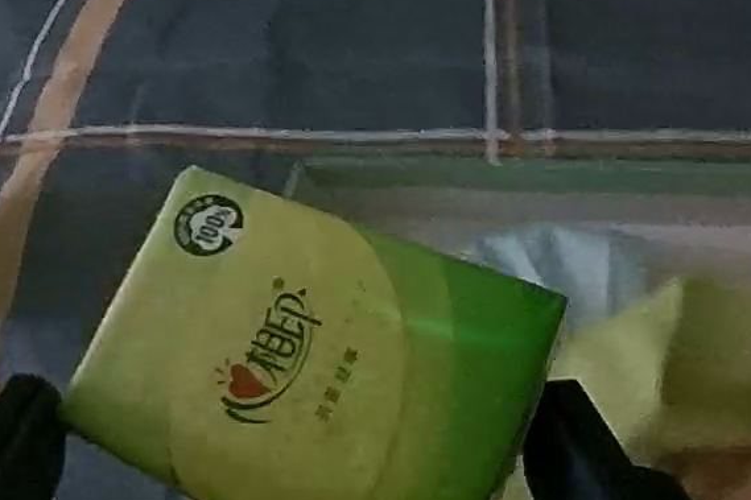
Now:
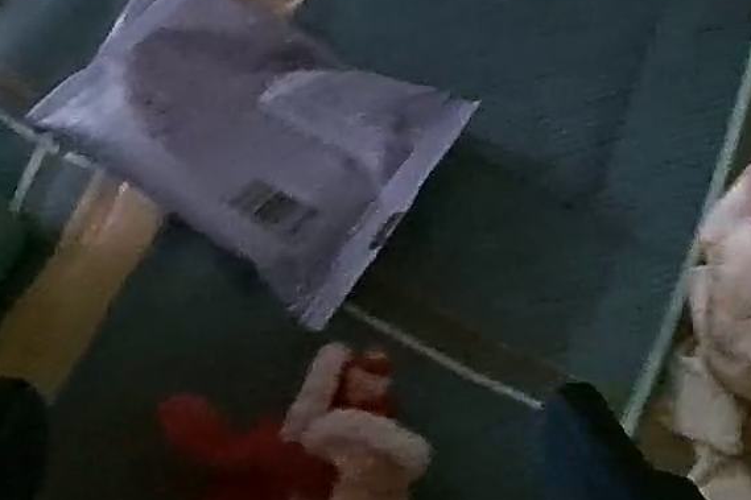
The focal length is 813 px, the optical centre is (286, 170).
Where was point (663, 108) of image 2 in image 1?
hidden
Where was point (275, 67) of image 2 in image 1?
out of view
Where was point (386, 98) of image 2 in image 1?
out of view
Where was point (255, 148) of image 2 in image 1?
out of view
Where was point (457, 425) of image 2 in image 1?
out of view
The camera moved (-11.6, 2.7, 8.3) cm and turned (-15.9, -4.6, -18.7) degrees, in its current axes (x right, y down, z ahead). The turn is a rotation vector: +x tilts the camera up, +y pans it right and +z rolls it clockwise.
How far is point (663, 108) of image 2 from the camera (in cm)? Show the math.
Match in image 1: hidden, so can't triangulate
Depth ≈ 18.9 cm
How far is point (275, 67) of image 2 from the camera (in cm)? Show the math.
Match in image 1: out of view, so can't triangulate
Depth ≈ 19.9 cm
